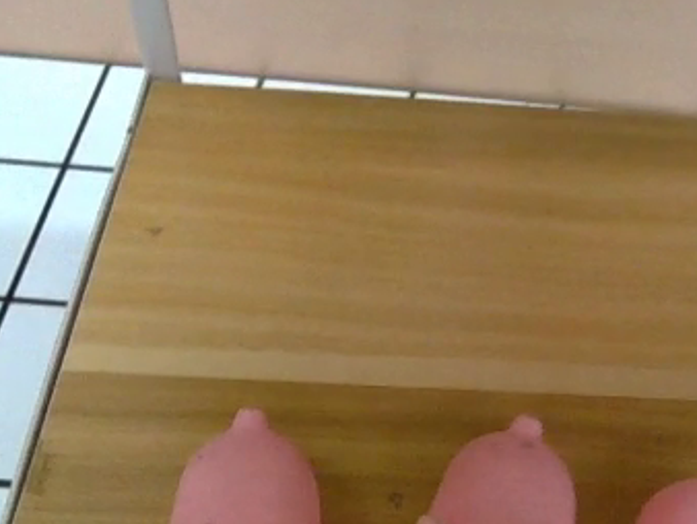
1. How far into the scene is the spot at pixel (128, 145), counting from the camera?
Its depth is about 26.1cm.
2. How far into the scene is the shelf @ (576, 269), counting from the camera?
Its depth is about 23.2cm.
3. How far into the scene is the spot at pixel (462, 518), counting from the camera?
Its depth is about 15.5cm.
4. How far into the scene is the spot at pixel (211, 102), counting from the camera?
Its depth is about 27.8cm.
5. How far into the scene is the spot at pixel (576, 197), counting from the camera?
Its depth is about 25.3cm.
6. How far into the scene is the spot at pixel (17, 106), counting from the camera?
Its depth is about 52.4cm.
